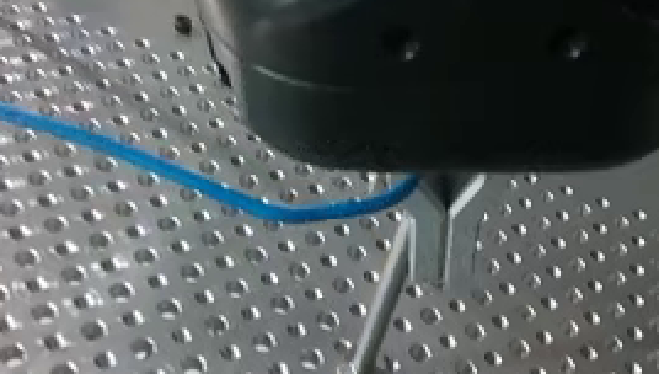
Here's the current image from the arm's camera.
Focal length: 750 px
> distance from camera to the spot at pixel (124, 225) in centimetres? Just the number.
32.8
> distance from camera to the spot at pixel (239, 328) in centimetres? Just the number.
30.0
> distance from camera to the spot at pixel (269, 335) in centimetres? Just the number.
30.0
